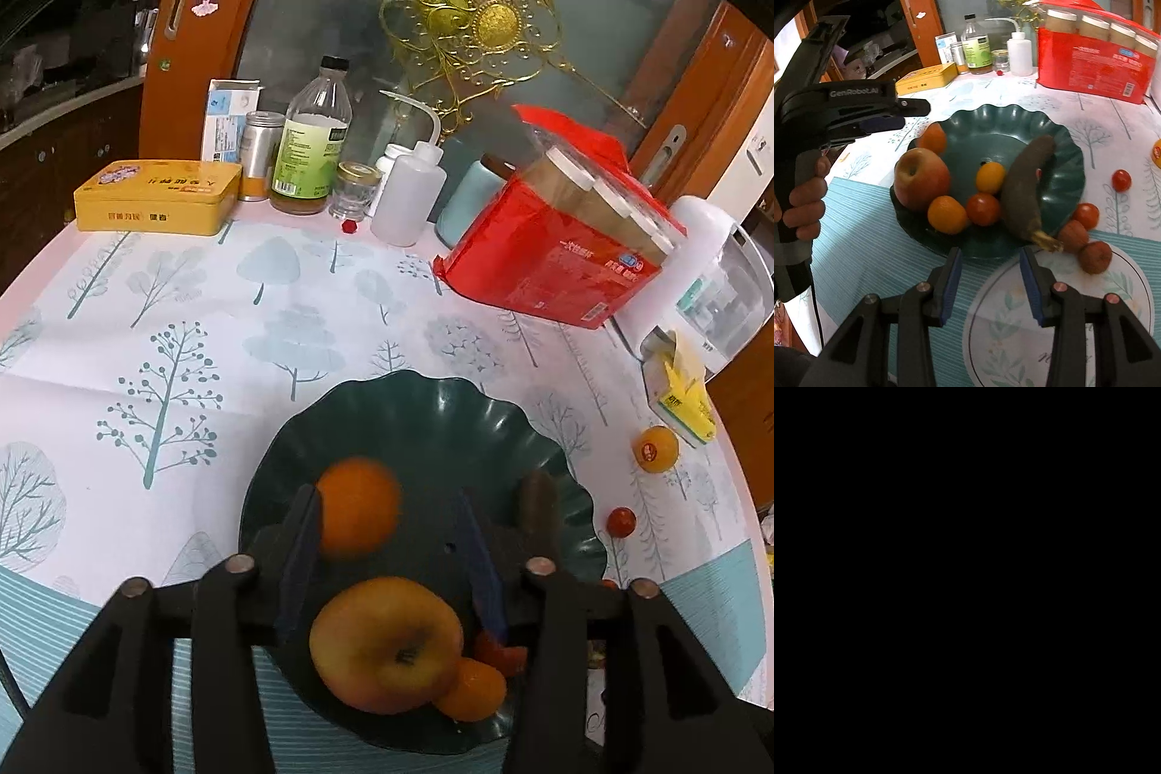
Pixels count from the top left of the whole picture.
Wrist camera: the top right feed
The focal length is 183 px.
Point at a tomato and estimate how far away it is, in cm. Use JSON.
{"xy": [983, 208], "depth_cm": 17.1}
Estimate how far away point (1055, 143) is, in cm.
21.2
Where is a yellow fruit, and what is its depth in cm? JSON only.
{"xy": [990, 177], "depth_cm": 18.4}
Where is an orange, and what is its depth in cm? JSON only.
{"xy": [932, 140], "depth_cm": 21.2}
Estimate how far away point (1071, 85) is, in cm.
31.1
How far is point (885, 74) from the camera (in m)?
0.972
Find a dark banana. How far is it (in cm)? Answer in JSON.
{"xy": [1026, 190], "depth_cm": 16.5}
